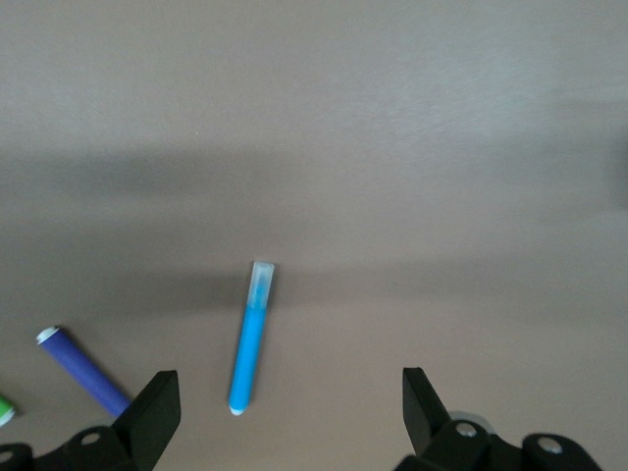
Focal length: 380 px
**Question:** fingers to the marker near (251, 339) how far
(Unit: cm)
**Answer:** 14.4 cm

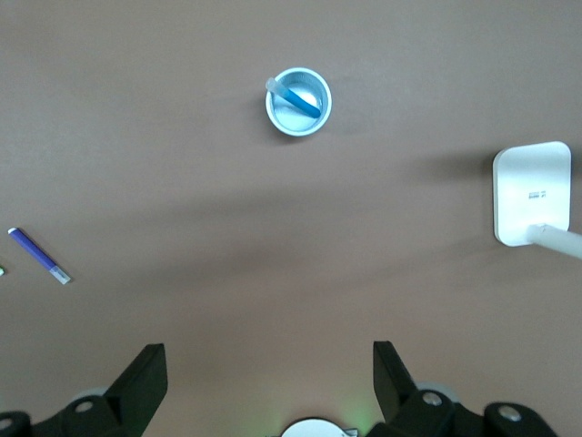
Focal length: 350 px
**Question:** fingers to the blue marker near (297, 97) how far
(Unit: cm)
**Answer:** 42.9 cm

